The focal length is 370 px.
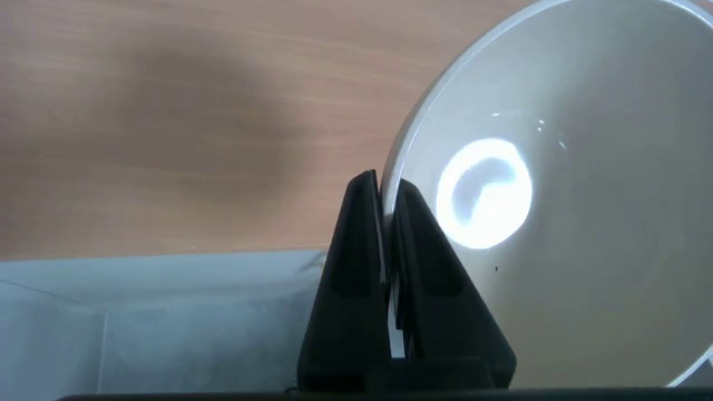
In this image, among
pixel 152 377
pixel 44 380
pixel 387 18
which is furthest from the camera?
pixel 152 377

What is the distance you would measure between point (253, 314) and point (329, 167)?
0.737 meters

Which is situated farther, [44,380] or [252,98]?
[44,380]

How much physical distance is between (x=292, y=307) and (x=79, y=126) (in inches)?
31.50

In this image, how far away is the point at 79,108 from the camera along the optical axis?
27.9 cm

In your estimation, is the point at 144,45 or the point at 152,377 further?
the point at 152,377

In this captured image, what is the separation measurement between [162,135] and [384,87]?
222 millimetres

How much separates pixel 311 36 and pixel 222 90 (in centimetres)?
11.3

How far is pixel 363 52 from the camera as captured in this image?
1.276 ft

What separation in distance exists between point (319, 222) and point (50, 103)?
22.6cm

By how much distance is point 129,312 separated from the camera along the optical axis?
851mm

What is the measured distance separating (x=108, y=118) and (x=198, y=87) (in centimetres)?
7.5

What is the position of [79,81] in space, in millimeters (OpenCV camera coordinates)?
(-218, -98, 284)

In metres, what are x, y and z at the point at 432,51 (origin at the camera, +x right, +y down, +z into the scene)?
(0.092, -0.181, 0.428)

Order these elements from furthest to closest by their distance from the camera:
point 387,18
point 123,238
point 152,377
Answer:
point 152,377
point 387,18
point 123,238

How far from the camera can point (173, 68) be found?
0.313 m

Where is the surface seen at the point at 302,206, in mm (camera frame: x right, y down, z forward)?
(-46, 1, 321)

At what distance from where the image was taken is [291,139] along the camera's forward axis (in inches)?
13.13

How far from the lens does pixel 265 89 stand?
337 mm

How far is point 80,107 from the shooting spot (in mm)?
279

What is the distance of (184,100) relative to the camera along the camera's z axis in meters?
0.308

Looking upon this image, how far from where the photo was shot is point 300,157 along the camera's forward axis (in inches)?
13.07

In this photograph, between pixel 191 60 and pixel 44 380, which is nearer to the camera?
pixel 191 60
